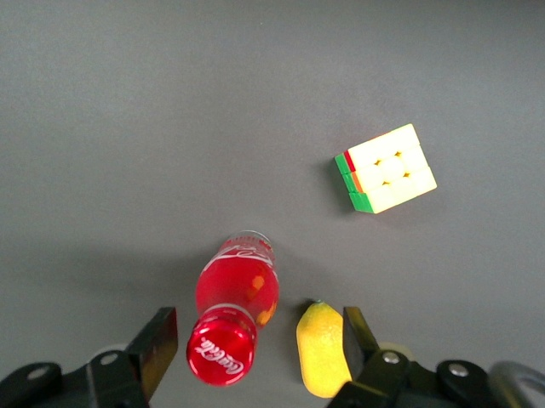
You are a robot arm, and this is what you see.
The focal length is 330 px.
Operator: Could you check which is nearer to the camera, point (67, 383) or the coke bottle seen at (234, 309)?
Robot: point (67, 383)
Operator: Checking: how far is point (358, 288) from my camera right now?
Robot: ~0.318 m
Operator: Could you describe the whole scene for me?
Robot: Three items lie spread out on a smooth grey surface: a bottle with a red cap and label, a yellow fruit that looks like a lemon, and a puzzle cube with its pale face turned up. The two dark fingers of a gripper come in from the bottom edge, near the bottle and the fruit. The rest of the surface is empty apart from soft shadows.
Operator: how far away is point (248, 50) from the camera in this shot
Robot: ~0.305 m
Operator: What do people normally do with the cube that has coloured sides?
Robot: Twist it to solve a puzzle.
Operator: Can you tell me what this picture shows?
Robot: A robot's gripper reaches over a plain grey surface holding a red-capped bottle, a yellow lemon-like fruit and a puzzle cube.
